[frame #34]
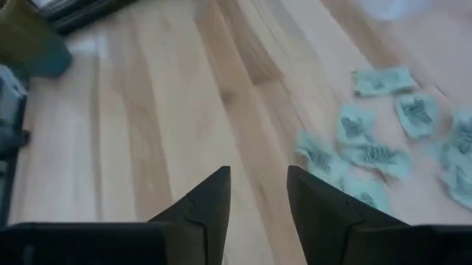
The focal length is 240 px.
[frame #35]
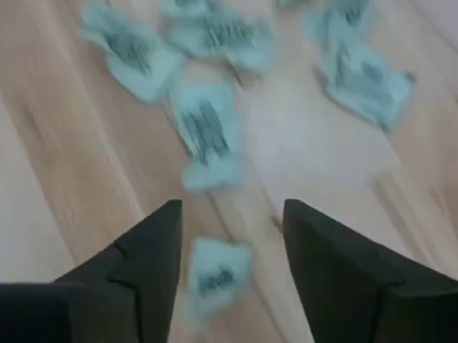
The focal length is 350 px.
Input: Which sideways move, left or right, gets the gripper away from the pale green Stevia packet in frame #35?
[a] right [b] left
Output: a
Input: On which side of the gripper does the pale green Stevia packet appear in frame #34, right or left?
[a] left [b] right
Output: b
